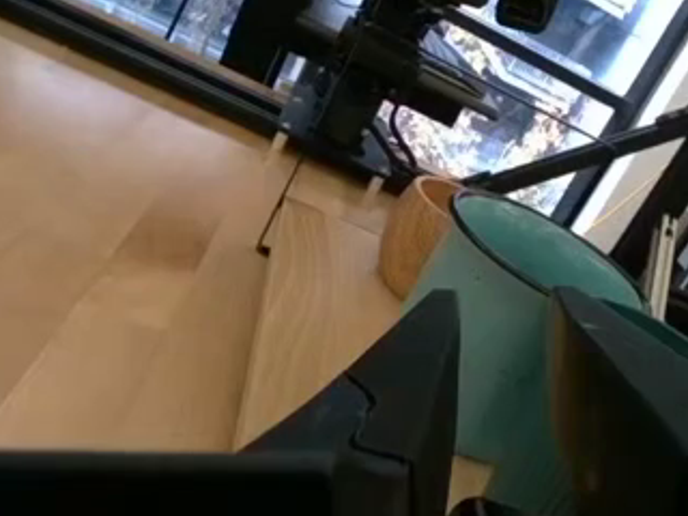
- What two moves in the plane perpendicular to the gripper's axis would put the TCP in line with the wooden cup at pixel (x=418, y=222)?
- 0.025 metres left and 0.108 metres down.
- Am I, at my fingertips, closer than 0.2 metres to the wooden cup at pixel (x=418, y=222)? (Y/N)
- N.
